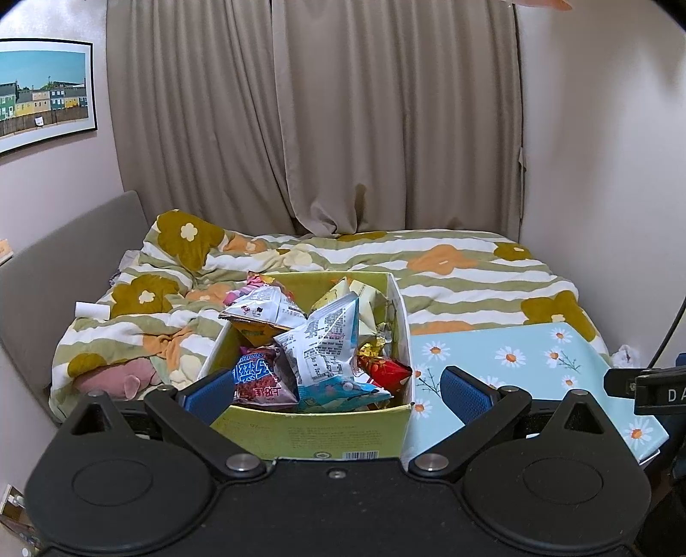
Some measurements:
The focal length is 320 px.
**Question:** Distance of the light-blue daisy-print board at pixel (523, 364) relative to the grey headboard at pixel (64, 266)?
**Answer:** 1.481 meters

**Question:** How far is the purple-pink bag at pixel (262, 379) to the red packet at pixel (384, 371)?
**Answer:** 0.139 meters

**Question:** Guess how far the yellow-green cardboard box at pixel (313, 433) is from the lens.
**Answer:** 0.324 meters

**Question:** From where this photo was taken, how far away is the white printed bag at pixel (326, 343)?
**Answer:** 0.309 meters

